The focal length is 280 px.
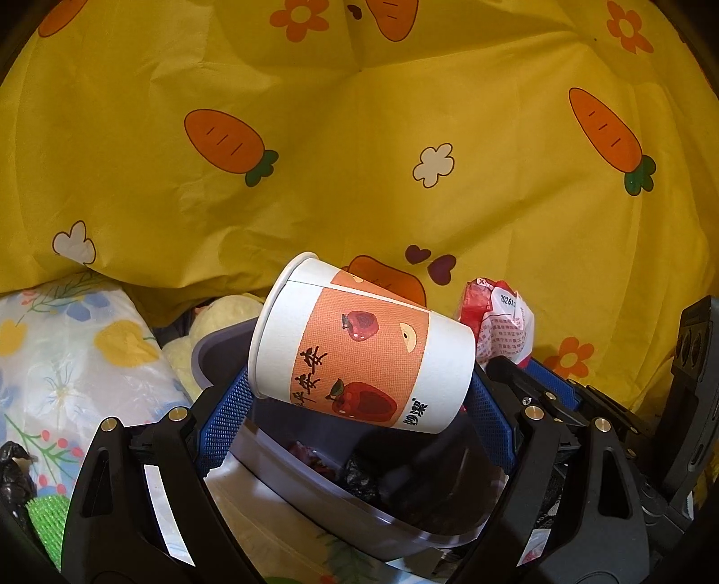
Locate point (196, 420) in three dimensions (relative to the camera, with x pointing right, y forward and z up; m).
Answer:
(-0.052, 0.070, -0.044)

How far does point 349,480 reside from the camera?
32.8cm

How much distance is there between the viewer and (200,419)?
0.071 meters

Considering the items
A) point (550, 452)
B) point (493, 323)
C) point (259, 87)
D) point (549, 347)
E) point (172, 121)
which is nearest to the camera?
point (550, 452)

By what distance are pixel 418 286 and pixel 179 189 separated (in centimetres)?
39.3

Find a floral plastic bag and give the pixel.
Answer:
(67, 368)

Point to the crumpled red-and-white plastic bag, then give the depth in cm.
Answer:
(499, 323), 13.8 cm

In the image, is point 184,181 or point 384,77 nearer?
point 184,181

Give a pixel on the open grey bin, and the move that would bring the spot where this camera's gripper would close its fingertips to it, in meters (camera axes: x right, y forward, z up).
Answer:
(341, 507), offset (-0.008, -0.017, -0.087)

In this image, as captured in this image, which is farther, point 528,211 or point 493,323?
point 528,211

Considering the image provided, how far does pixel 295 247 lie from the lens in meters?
0.488

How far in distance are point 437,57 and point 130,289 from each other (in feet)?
1.874

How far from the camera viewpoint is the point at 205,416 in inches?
2.85

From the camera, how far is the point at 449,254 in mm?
378

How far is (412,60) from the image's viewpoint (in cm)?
31.0

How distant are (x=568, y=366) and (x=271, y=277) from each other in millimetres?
538

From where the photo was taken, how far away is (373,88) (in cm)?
36.1

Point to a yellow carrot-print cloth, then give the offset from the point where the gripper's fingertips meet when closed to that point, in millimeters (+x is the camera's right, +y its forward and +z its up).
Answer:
[360,134], offset (7, 262, 278)

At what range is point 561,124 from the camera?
234mm

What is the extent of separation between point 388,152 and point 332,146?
0.099 m

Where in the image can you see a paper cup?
(360,350)

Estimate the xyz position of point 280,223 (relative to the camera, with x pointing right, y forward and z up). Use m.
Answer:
(-0.132, 0.457, 0.110)
